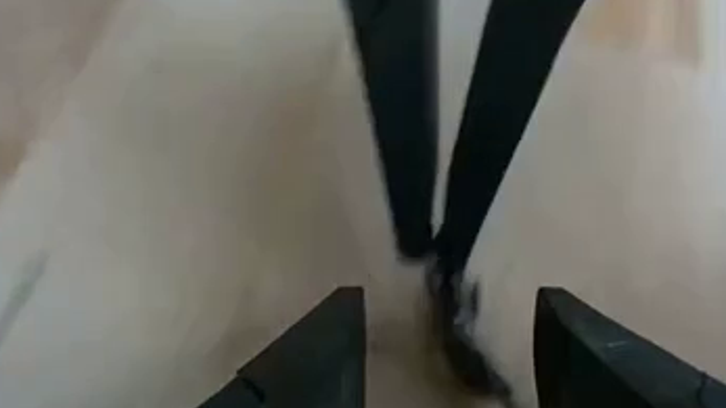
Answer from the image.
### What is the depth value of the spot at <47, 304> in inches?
4.3 in from the camera.

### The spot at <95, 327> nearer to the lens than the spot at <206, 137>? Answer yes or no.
Yes.

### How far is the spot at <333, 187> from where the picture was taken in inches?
Maybe 5.1 in.

